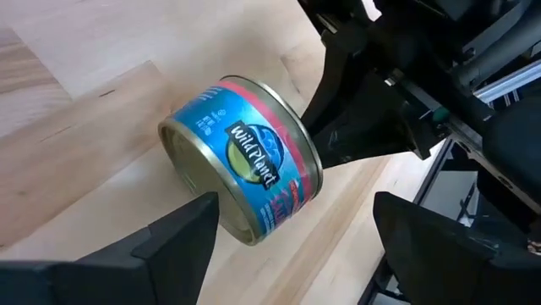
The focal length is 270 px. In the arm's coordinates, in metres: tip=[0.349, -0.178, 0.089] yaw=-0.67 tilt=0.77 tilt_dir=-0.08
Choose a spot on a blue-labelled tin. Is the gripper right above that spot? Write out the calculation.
Blue-labelled tin: at (241, 173)
Where the gripper would land: (276, 200)
Offset right in the image ≈ -0.017 m
Offset up in the image ≈ 0.012 m
Image right, in the arm's axes = (cos(yaw), sin(yaw)) = (cos(-0.67), sin(-0.67)) = (0.784, -0.621)
Image up, in the arm's axes = (-sin(yaw), cos(yaw)) = (0.621, 0.784)
Move = offset right * image right + offset up * image up = -0.017 * (0.784, -0.621) + 0.012 * (0.621, 0.784) = (-0.006, 0.020) m
New position = tip + move = (0.349, -0.178) + (-0.006, 0.020) = (0.343, -0.158) m
Distance to move = sqrt((-0.006)^2 + 0.020^2) = 0.021 m
Lined up (within 0.02 m)? 0.021 >= 0.02, so no
